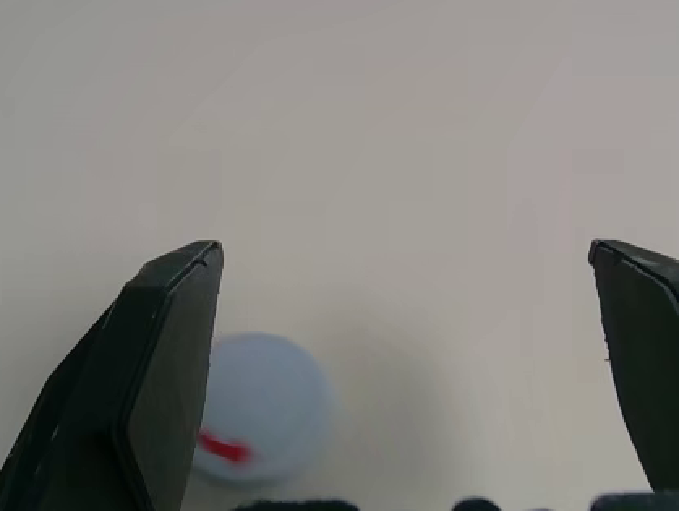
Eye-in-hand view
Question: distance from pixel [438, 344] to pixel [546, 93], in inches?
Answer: 6.0 inches

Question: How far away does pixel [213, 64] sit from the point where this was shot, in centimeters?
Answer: 31.9 centimeters

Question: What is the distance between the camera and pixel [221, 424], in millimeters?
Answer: 199 millimeters

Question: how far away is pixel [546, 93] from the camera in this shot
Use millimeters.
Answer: 302 millimeters

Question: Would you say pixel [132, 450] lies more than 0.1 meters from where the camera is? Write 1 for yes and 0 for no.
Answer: 0

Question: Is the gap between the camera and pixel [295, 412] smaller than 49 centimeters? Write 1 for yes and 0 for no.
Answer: 1

